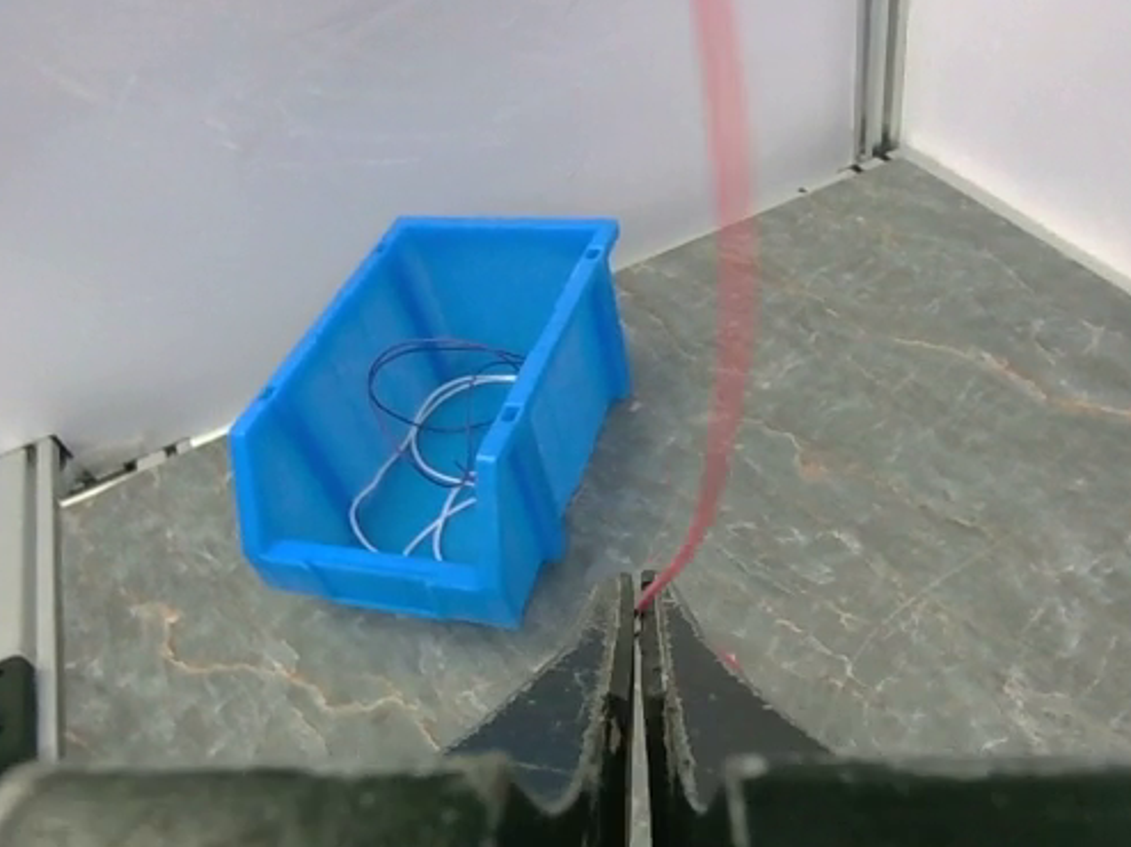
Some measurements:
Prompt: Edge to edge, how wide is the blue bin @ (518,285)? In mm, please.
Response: 212 mm

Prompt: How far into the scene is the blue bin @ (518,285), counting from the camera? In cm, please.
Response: 57.9 cm

